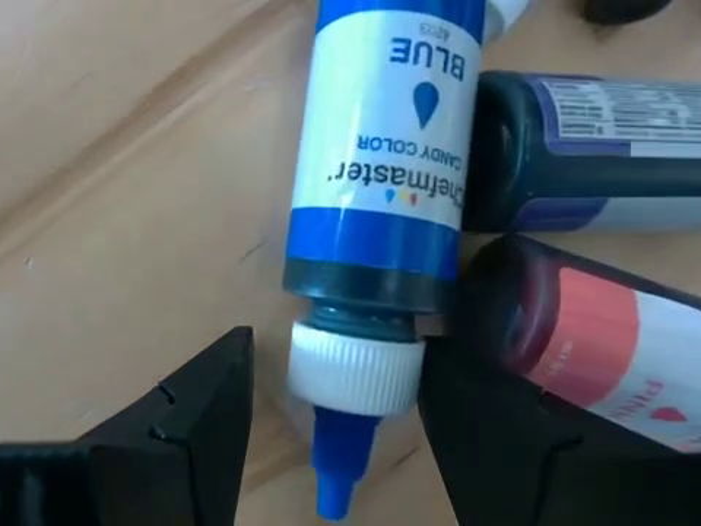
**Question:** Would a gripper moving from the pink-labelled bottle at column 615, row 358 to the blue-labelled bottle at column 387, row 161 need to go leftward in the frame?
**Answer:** yes

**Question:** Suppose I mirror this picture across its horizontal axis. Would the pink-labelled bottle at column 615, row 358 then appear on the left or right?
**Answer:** right

